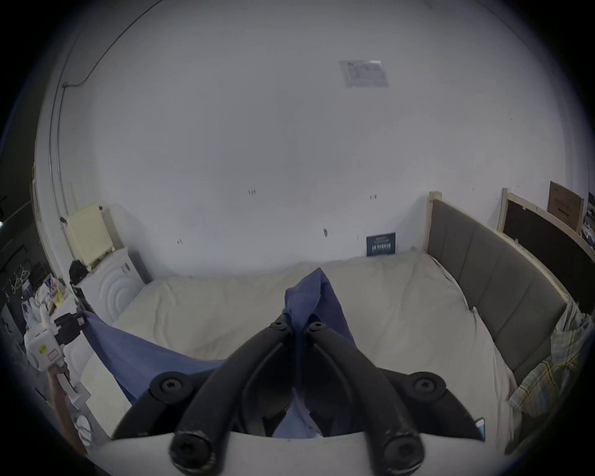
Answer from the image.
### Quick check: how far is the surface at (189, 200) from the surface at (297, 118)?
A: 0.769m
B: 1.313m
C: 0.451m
A: 0.769m

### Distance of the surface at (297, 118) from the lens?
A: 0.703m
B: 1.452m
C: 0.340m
A: 0.703m

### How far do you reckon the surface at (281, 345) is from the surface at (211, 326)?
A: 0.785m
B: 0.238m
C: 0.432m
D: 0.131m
A: 0.785m

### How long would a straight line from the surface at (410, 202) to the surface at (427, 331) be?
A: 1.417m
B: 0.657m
B: 0.657m

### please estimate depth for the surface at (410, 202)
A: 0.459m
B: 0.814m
B: 0.814m

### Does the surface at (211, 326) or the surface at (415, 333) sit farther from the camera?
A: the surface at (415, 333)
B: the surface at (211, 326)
B: the surface at (211, 326)

